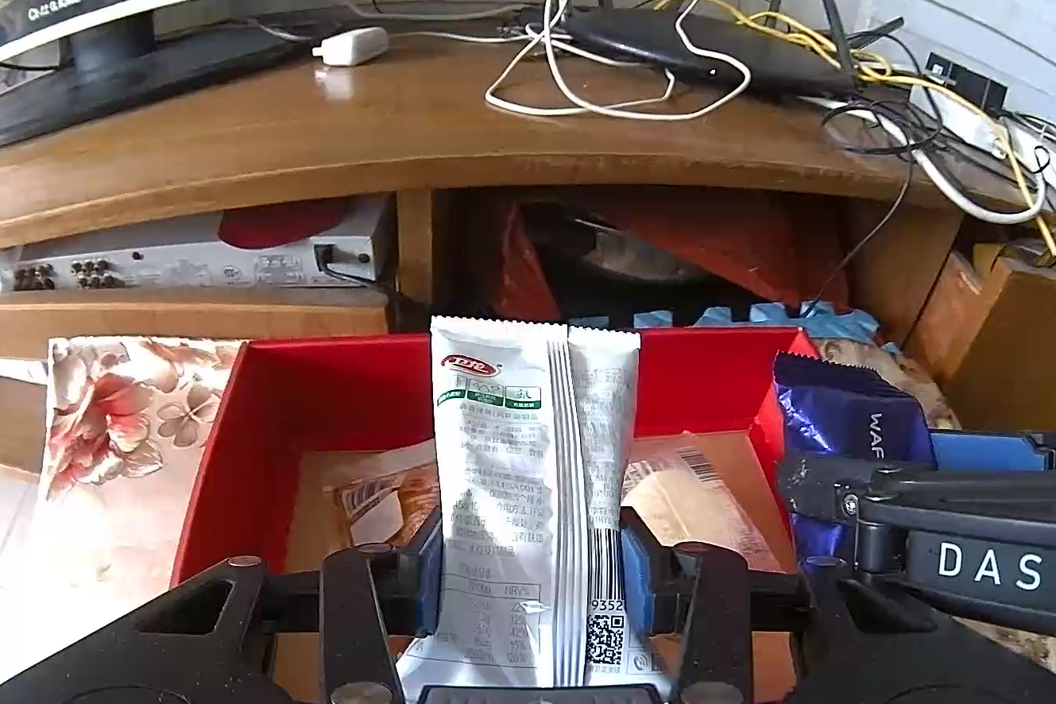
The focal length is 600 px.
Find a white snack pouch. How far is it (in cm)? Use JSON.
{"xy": [500, 446], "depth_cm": 13.5}
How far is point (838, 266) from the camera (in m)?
0.498
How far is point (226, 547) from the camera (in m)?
0.205
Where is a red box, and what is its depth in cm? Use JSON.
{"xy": [350, 392], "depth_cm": 27.5}
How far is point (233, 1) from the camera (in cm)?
52.1
